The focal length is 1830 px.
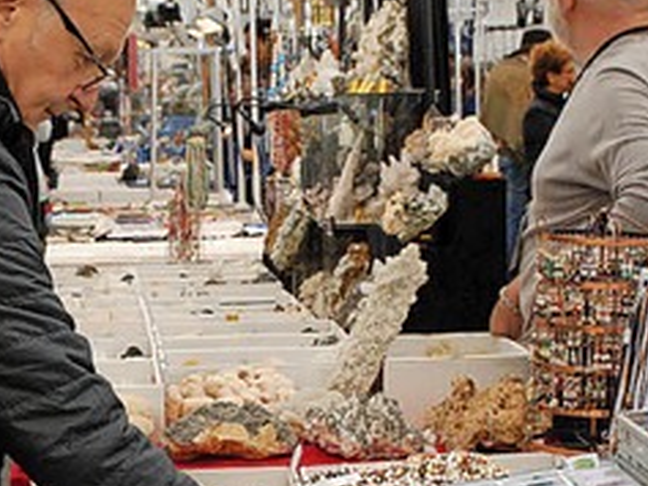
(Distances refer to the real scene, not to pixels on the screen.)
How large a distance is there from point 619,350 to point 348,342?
3.53ft

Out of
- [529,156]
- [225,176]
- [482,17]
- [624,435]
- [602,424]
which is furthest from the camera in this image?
[225,176]

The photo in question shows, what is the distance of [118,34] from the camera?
2304 millimetres

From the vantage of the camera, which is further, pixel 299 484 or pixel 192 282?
pixel 192 282

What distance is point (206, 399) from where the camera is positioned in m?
4.37

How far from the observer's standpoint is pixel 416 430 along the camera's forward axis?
4219mm

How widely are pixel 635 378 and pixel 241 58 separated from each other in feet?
29.6

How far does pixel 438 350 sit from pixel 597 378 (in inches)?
31.3

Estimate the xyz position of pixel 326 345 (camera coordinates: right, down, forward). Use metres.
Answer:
(0.01, 0.29, 5.22)

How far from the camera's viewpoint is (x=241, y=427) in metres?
4.18

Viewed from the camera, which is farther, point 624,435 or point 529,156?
point 529,156

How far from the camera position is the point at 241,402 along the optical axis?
433 centimetres

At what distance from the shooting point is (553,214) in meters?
4.08

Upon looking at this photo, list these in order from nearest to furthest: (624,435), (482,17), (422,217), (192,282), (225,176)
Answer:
(624,435) < (422,217) < (192,282) < (482,17) < (225,176)

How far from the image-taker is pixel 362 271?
593 cm

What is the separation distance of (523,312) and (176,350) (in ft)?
4.00

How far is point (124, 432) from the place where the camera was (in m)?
2.16

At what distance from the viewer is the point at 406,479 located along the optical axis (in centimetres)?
373

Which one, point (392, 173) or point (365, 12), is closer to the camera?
point (392, 173)

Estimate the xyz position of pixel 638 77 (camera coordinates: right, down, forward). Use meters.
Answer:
(0.66, -0.35, 3.89)

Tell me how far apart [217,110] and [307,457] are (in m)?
9.35

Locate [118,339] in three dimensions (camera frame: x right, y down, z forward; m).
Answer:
(-0.62, 0.29, 5.48)

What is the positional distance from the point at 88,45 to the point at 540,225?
76.8 inches
